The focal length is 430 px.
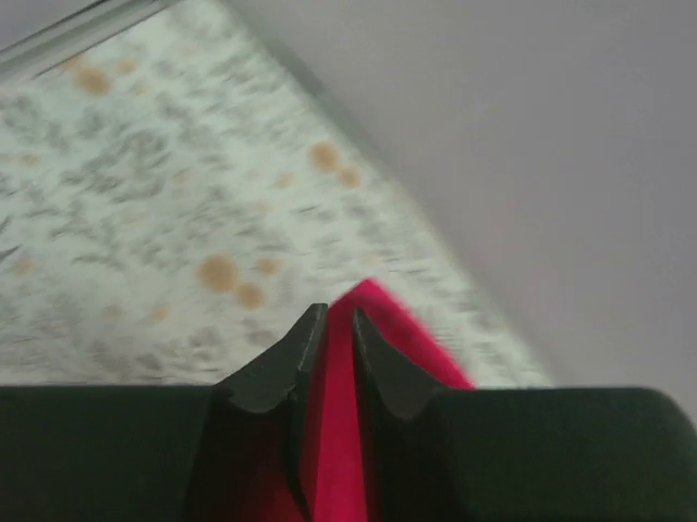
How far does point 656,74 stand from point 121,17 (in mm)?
555

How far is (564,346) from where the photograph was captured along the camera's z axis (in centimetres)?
62.5

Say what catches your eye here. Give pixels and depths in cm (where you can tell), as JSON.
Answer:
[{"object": "red shirt", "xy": [340, 435]}, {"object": "leaf-and-spot printed worktop", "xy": [131, 196], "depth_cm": 44.4}]

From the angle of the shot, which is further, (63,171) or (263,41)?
(263,41)

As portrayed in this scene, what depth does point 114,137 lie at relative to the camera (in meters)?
0.45

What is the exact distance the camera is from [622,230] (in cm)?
45.9

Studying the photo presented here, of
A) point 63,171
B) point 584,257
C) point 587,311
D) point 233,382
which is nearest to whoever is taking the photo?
point 233,382

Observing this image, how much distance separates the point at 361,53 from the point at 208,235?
0.27m

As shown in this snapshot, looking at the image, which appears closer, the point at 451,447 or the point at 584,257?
the point at 451,447

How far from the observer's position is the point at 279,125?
564 mm

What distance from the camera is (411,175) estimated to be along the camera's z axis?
1.830 feet

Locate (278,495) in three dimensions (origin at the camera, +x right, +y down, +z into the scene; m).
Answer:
(-0.010, 0.036, 0.067)

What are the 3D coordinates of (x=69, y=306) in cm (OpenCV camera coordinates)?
(-24.9, 3.8, 38.9)

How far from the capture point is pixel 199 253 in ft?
1.53

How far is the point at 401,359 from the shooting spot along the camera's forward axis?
0.10m

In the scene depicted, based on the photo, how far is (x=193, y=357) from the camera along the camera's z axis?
0.44m

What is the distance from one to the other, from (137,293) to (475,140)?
15.55 inches

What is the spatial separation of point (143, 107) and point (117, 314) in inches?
9.23
